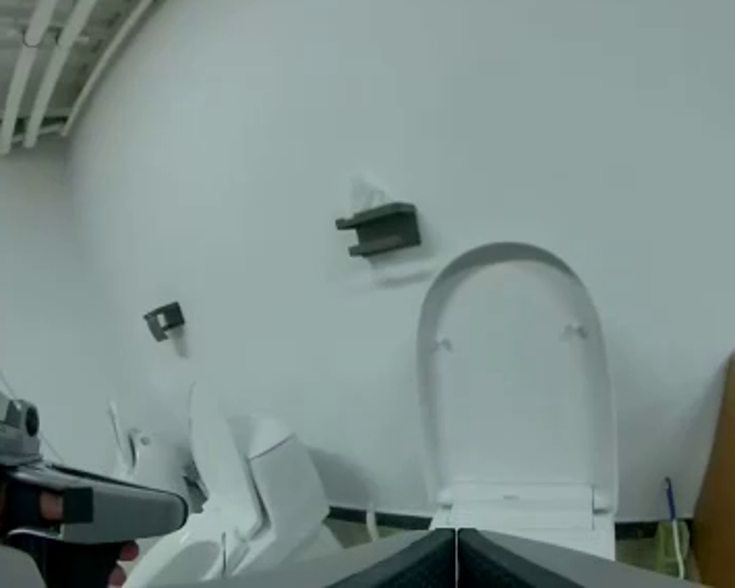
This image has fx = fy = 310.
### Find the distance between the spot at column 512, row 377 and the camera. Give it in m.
0.509 m.

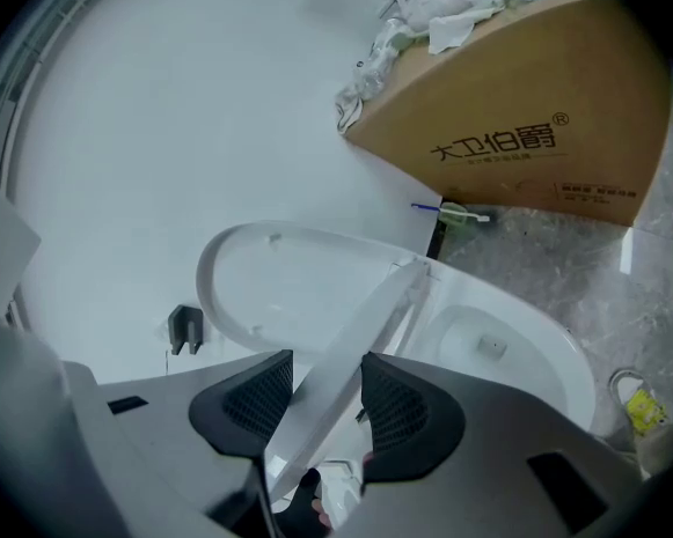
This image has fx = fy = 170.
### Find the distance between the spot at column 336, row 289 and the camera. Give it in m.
0.447 m.

